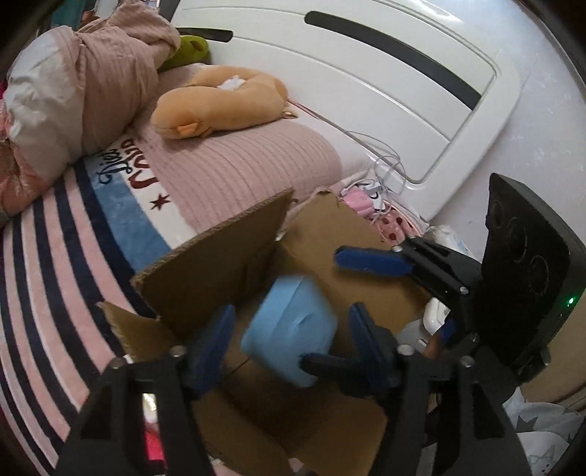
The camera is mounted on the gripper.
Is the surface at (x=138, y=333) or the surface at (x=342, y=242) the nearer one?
the surface at (x=138, y=333)
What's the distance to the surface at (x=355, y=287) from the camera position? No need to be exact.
0.20 meters
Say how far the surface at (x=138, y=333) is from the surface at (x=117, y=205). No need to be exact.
0.32 meters
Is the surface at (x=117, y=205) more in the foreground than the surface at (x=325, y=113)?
yes
